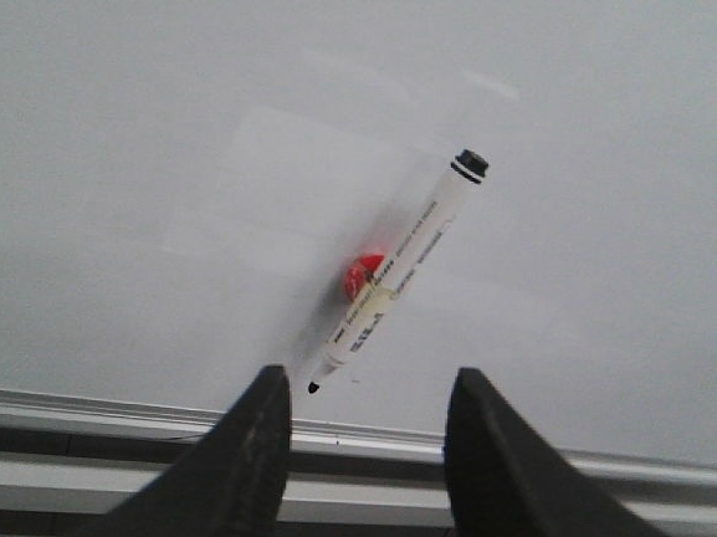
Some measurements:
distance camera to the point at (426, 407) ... 35.5 cm
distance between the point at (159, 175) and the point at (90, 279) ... 6.1 cm
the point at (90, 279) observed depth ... 28.3 cm
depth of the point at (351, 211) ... 28.7 cm
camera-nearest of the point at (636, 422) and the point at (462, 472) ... the point at (462, 472)
